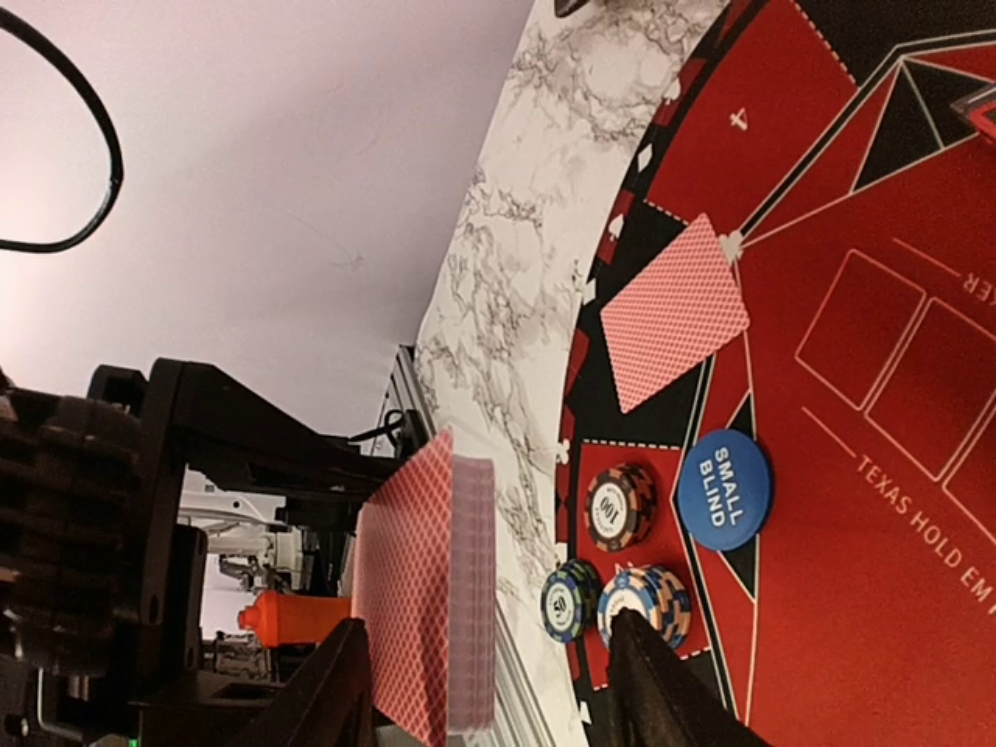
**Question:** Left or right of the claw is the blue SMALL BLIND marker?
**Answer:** right

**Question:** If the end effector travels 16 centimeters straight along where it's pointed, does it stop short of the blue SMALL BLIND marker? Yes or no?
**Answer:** no

